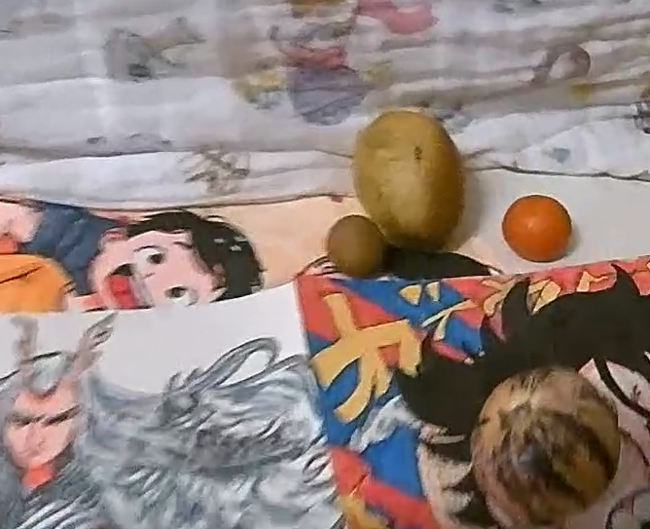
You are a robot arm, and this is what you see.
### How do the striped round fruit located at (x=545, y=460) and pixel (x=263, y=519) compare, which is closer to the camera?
The striped round fruit located at (x=545, y=460).

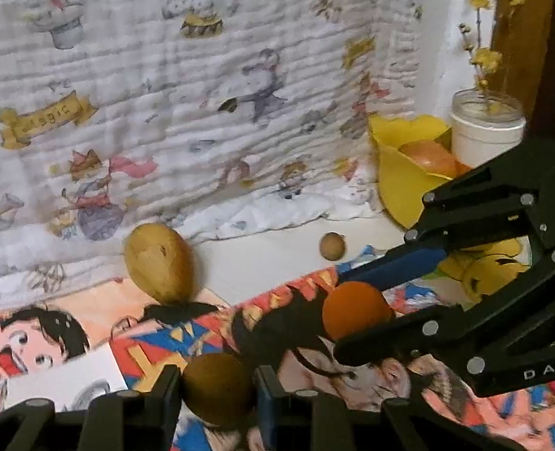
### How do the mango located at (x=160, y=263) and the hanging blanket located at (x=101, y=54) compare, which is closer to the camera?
The hanging blanket.

